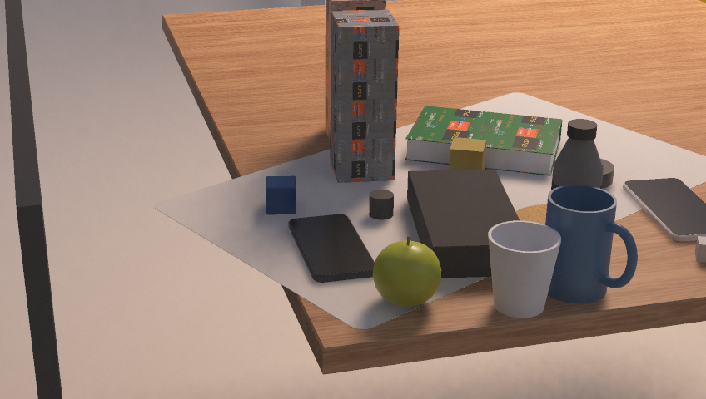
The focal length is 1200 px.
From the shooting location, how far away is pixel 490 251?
1.181 meters

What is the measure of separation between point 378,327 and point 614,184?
0.462 m

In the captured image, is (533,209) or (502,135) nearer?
(533,209)

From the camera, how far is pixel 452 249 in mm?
1250

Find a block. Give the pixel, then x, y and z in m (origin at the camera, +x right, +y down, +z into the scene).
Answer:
[467, 154], at (0.142, -0.056, 1.484)

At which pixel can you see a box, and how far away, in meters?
(363, 95), 1.444 meters

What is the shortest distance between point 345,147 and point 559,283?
1.197 feet

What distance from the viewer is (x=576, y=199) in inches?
48.91

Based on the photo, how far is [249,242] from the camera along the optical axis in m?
1.335

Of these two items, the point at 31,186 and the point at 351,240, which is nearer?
the point at 31,186

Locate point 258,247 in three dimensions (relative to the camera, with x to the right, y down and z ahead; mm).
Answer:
(-104, 53, 1324)

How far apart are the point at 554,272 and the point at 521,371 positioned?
4.744ft

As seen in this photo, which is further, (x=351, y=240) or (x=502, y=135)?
(x=502, y=135)

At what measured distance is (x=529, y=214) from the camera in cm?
140.3

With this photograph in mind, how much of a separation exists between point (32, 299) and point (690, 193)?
813 mm

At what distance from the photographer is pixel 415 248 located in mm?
1187

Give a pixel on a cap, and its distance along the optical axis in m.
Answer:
(381, 204), 1.384 m

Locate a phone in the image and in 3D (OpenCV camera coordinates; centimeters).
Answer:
[670,206], at (37.5, 0.8, 141.7)

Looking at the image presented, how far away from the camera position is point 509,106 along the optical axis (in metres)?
1.747

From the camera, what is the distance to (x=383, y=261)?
46.66 inches

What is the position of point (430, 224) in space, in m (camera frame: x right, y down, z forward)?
(0.083, 0.027, 1.297)
